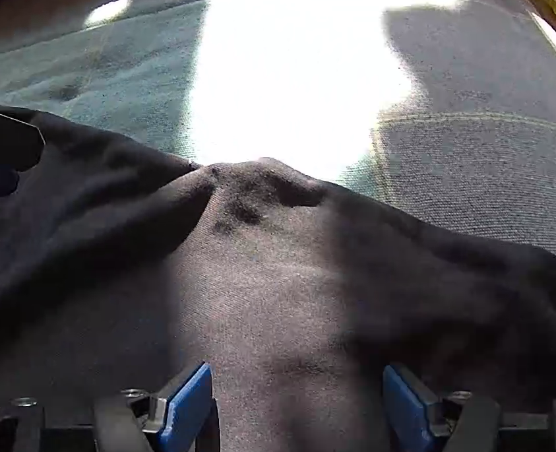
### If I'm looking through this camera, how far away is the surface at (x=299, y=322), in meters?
~0.174 m

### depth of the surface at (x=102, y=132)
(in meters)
~0.263 m

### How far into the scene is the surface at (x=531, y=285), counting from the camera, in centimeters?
~16.1 cm

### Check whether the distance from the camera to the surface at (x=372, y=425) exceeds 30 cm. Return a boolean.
false

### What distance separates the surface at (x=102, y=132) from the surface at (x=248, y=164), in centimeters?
~10.2 cm

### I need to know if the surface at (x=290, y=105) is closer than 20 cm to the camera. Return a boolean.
false

